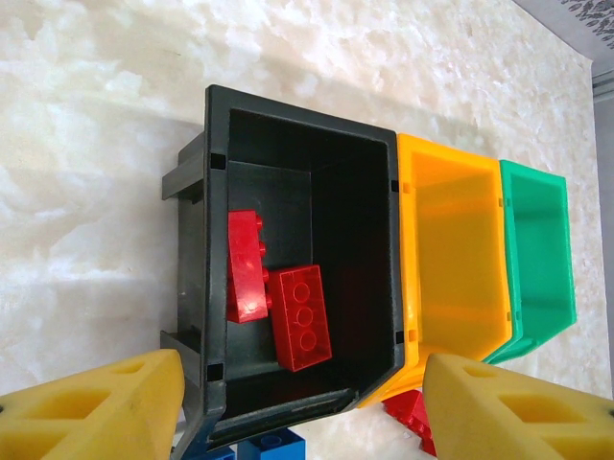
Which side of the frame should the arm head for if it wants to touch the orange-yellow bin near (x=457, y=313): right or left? right
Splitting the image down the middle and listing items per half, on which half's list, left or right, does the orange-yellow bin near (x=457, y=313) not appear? left
